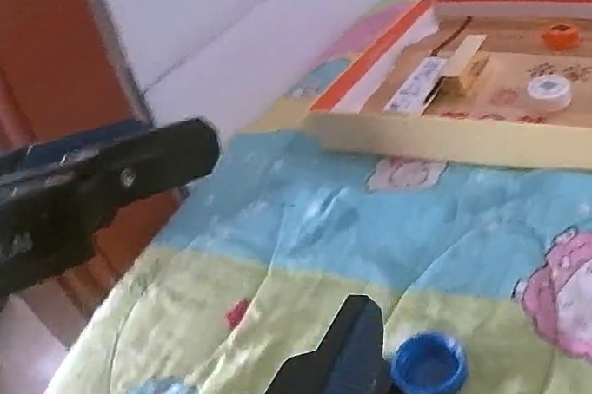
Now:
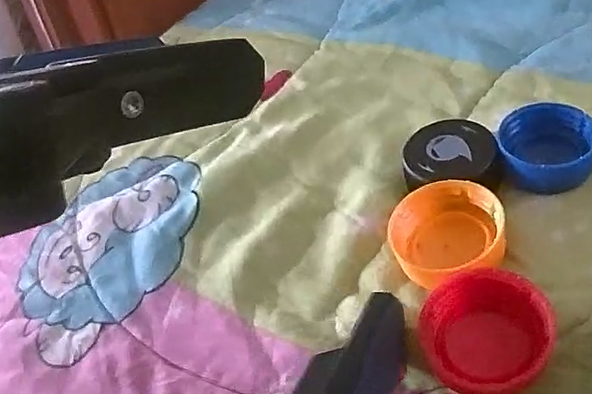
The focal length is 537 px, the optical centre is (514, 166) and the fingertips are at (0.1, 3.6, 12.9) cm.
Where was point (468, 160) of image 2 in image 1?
[375, 382]
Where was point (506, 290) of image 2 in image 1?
out of view
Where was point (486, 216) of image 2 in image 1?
out of view
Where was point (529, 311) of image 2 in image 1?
out of view
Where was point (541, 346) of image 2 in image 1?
out of view
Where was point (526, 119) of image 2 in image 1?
[412, 351]
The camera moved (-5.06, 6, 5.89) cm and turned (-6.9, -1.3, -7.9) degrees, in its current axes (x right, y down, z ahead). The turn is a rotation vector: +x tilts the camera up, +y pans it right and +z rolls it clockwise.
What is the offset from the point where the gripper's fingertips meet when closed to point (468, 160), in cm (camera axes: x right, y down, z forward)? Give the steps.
Match in image 1: (375, 382)
Lens distortion: too large to triangulate
Depth by eye ≈ 15.5 cm
Right of the camera = (x − centre x) × depth / focal length = (468 − 514) × 15.5 / 537 = -1.3 cm
Down from the camera = (y − centre y) × depth / focal length = (160 − 166) × 15.5 / 537 = -0.2 cm
Offset = (right, down, depth) − fingertips = (-1.3, -0.2, 15.5) − (0.1, 3.6, 12.9) = (-1.4, -3.8, 2.6) cm
Between the fingers? no
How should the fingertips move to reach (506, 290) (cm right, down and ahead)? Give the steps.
Match in image 1: out of view, so can't triangulate
Depth by eye ≈ 12.5 cm
Right of the camera = (x − centre x) × depth / focal length = (506 − 514) × 12.5 / 537 = -0.2 cm
Down from the camera = (y − centre y) × depth / focal length = (290 − 166) × 12.5 / 537 = 2.9 cm
Offset = (right, down, depth) − fingertips = (-0.2, 2.9, 12.5) − (0.1, 3.6, 12.9) = (-0.3, -0.7, -0.4) cm
Between the fingers? yes
